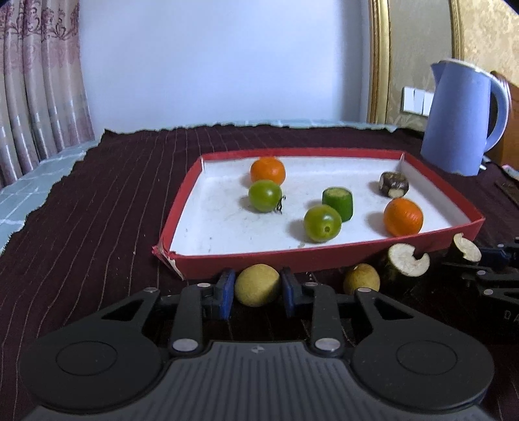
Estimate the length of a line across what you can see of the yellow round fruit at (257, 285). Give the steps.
Real size ≈ 2.6 cm
Edge pixels: (257, 264), (257, 307)
Apparent size = 307 - 264 = 43 px
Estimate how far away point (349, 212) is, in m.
0.23
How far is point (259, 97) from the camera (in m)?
0.83
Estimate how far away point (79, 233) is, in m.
0.23
